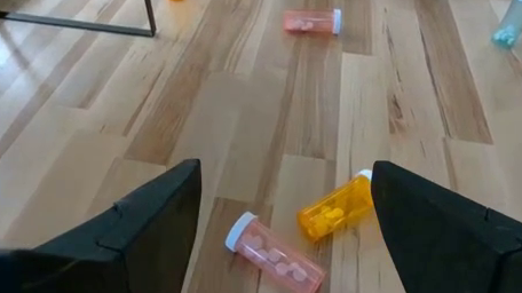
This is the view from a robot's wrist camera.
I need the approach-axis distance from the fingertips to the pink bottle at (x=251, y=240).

100 millimeters.

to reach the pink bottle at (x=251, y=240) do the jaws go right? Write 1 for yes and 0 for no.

0

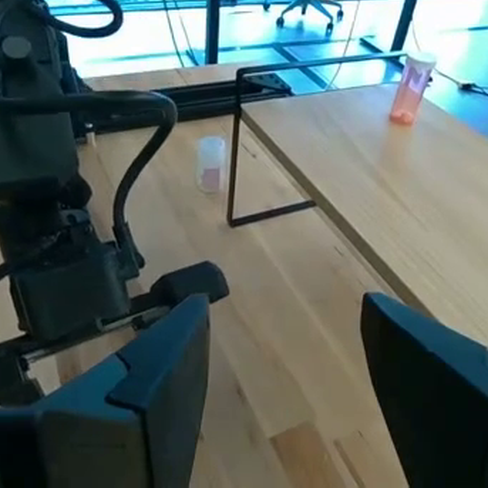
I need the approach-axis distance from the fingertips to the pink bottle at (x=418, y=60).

319 millimeters.

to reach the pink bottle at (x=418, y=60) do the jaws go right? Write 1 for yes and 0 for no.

1

